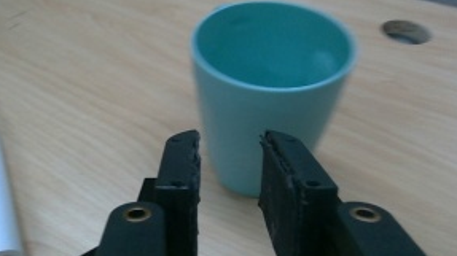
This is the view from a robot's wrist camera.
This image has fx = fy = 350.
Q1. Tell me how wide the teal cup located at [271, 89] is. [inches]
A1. 3.1 inches

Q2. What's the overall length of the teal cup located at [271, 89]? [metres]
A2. 0.119 metres

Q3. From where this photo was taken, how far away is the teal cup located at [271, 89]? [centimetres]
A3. 15.8 centimetres

